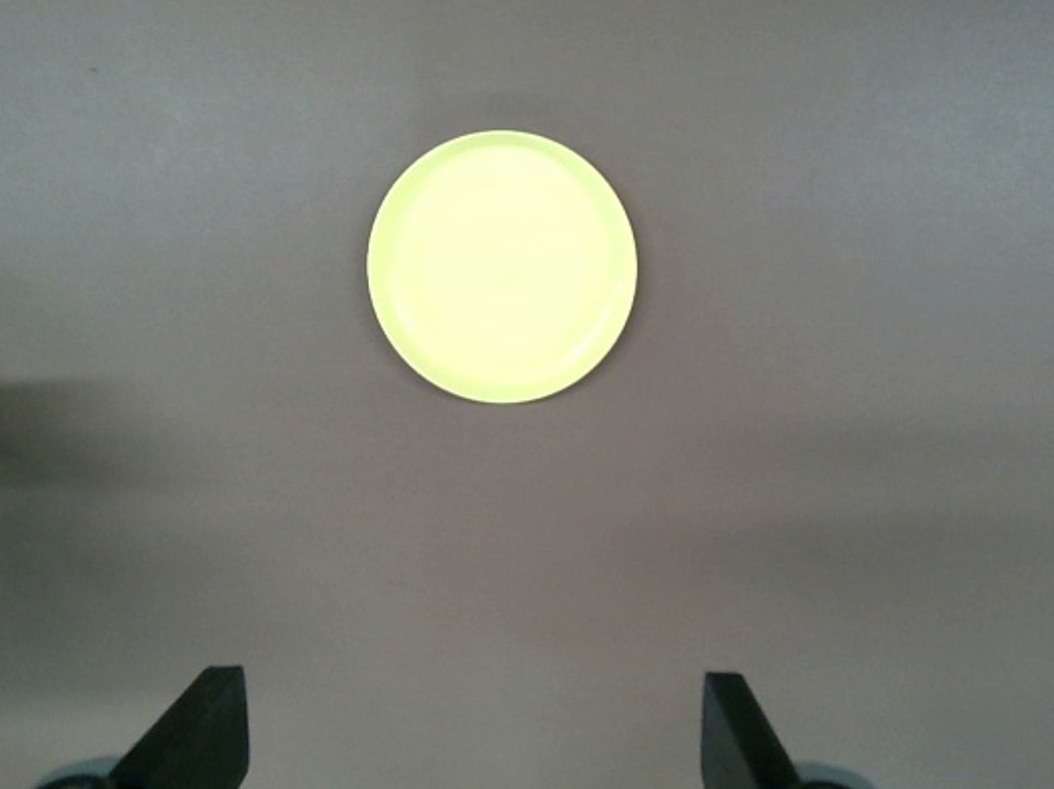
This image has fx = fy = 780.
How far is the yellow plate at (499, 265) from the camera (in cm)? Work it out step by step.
Actual size ≈ 18.5 cm
Edges: (502, 131), (502, 403)
Size in the image = 403 - 131 = 272 px
Depth = focal length * actual size / size in the image = 780 * 18.5 / 272 = 53.1 cm
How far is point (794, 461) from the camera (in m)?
0.565
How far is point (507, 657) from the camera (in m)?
0.595
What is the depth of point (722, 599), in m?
0.583
